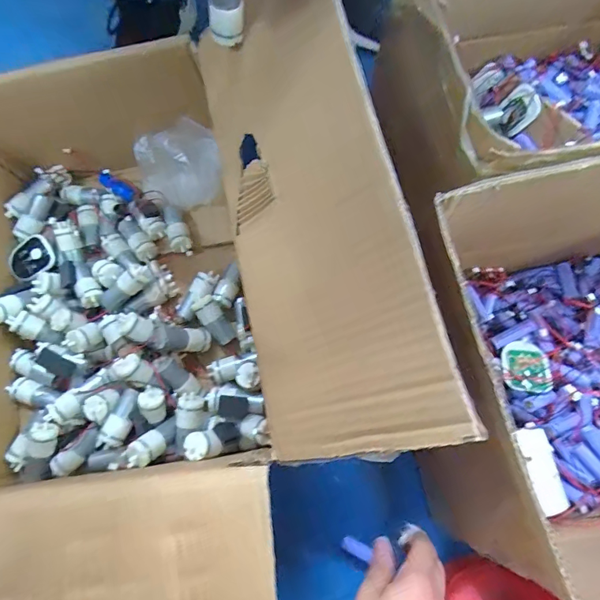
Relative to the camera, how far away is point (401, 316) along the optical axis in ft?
0.789

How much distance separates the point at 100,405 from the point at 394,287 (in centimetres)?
35.5

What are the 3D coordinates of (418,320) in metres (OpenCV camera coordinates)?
(0.069, 0.012, 0.234)

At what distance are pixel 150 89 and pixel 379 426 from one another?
1.406ft

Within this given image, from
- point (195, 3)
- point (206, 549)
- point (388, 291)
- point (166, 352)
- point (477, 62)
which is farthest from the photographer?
point (195, 3)

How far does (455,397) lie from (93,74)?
18.26 inches

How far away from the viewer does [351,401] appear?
0.265 m

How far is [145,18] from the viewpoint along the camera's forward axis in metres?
0.632

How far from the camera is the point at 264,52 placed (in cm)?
35.1

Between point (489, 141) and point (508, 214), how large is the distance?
6.6cm

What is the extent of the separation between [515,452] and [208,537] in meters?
0.221

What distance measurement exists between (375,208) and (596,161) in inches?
7.50

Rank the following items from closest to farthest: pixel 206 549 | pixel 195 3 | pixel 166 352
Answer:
pixel 206 549 < pixel 166 352 < pixel 195 3

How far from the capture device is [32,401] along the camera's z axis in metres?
0.469

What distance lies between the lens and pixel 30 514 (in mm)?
305

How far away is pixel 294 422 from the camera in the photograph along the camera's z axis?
0.969ft

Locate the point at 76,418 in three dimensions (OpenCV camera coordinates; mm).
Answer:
(-253, 134, 456)

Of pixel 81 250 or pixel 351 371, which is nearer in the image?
pixel 351 371

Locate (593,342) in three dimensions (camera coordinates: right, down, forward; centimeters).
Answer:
(32.6, 4.7, 44.8)

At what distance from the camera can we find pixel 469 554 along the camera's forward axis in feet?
1.412

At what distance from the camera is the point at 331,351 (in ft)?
0.895

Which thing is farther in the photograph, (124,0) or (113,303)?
(124,0)

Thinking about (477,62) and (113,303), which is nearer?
(113,303)
